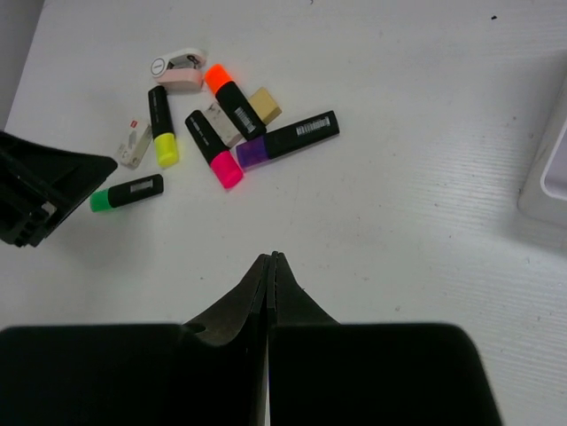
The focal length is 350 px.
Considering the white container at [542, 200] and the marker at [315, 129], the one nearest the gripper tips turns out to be the white container.
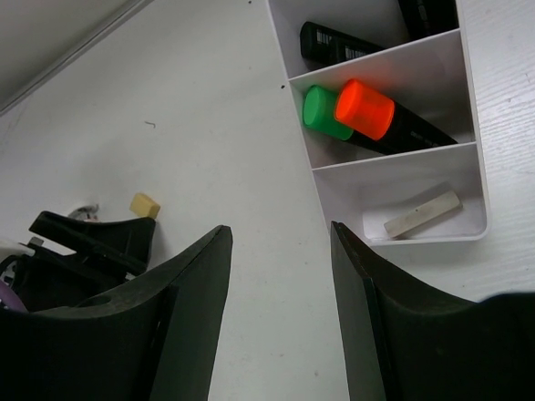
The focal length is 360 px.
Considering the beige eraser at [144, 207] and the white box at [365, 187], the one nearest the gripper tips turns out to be the white box.
